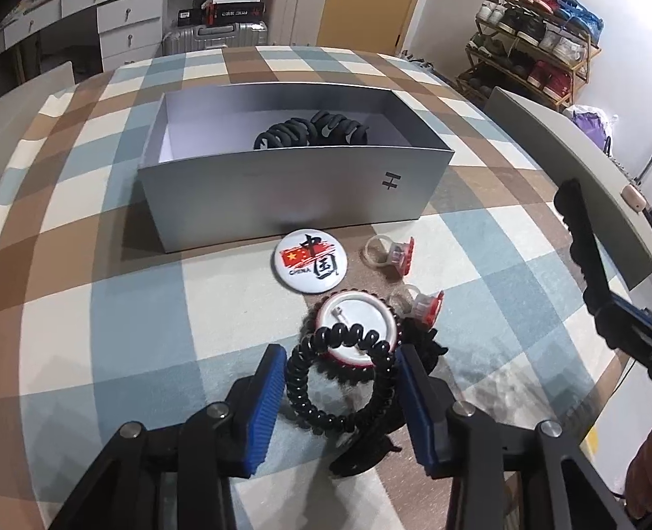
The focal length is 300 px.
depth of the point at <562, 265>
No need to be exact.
23 centimetres

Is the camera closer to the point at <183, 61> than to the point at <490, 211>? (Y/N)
N

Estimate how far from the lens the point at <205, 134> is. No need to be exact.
20 centimetres

